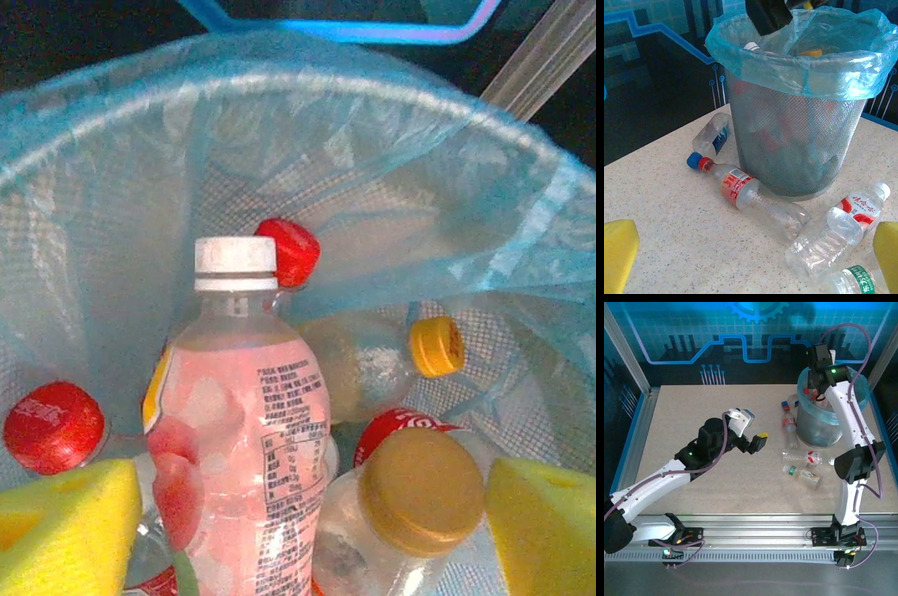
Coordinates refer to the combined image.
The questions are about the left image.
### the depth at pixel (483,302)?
Estimated at 234mm.

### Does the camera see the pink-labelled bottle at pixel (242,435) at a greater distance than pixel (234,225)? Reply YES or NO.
NO

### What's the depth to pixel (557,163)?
167mm or so.

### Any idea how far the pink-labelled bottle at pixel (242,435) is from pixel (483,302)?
About 140mm.

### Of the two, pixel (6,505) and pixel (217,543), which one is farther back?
It's pixel (217,543).

